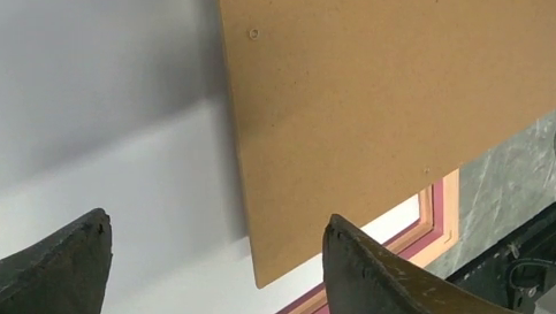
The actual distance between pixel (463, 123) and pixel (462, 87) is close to 2.2 centimetres.
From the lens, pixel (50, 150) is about 17.7 centimetres away.
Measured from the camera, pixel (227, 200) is 23.4 centimetres away.
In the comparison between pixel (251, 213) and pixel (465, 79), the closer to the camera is pixel (251, 213).
